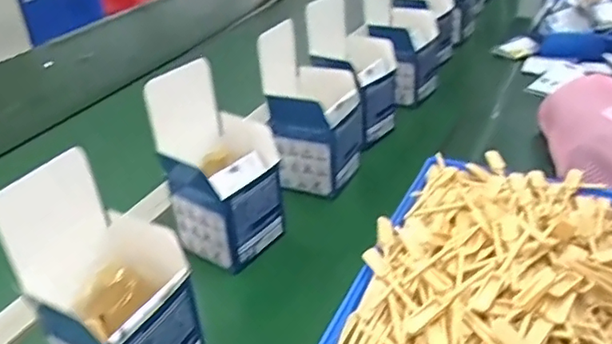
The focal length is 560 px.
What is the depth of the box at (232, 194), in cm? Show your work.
Edge pixels: (189, 62), (242, 269)
True size ≈ 21.1 cm
Size in the image = √((242 − 189)² + (269 − 62)²) = 214 px
Distance from the camera = focal length × true size / size in the image = 560 × 21.1 / 214 = 55.2 cm
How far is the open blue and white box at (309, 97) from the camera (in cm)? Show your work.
Edge pixels: (291, 19), (325, 196)
True size ≈ 21.0 cm
Size in the image = √((325 − 291)² + (196 − 19)²) = 180 px
Distance from the camera = focal length × true size / size in the image = 560 × 21.0 / 180 = 65.3 cm
